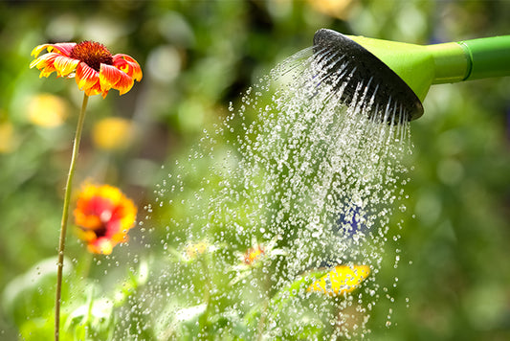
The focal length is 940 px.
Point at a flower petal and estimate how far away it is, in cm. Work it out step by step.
Position in the image: (52, 47)
Endpoints: (32, 50), (76, 44)
Span in pixels = √((76 - 32)² + (50 - 44)²) = 44 px
Actual span ≈ 2.6 cm
Distance from the camera = focal length · actual span / span in pixels = 940 · 2.6 / 44 = 55.5 cm
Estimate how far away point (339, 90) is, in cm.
59.3
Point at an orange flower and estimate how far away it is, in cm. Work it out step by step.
Position in the image: (88, 66)
Endpoints: (32, 54), (141, 78)
Span in pixels = √((141 - 32)² + (78 - 54)²) = 112 px
Actual span ≈ 6.4 cm
Distance from the camera = focal length · actual span / span in pixels = 940 · 6.4 / 112 = 53.7 cm
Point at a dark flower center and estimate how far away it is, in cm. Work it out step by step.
Position in the image: (92, 54)
Endpoints: (71, 50), (112, 59)
Span in pixels = √((112 - 71)² + (59 - 50)²) = 42 px
Actual span ≈ 2.5 cm
Distance from the camera = focal length · actual span / span in pixels = 940 · 2.5 / 42 = 56.0 cm
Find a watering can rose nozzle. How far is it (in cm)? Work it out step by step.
Position in the image: (365, 74)
Endpoints: (314, 35), (420, 115)
Span in pixels = √((420 - 314)² + (115 - 35)²) = 133 px
Actual span ≈ 7.7 cm
Distance from the camera = focal length · actual span / span in pixels = 940 · 7.7 / 133 = 54.4 cm
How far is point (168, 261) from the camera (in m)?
0.639
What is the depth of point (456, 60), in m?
0.540
